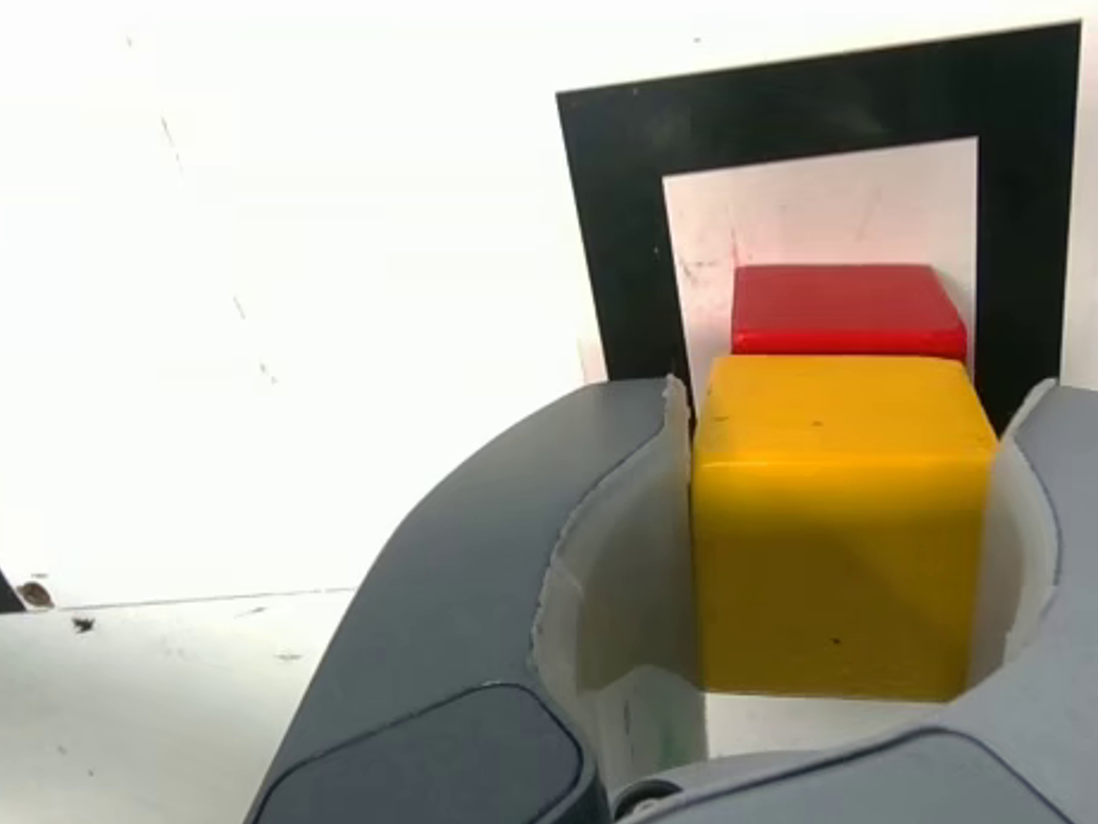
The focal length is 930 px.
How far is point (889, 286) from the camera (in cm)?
17.6
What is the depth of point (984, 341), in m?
0.197
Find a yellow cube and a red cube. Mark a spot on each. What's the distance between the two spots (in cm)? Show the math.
Yellow cube: at (834, 525), depth ≈ 11.5 cm
Red cube: at (851, 306), depth ≈ 16.6 cm
Difference across the image ≈ 3.8 cm
Depth difference = 16.6 − 11.5 = 5.1 cm
Straight-line distance = √(difference across the image² + depth difference²) = √(3.8² + 5.1²) = 6.4 cm
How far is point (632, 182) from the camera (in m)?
0.185
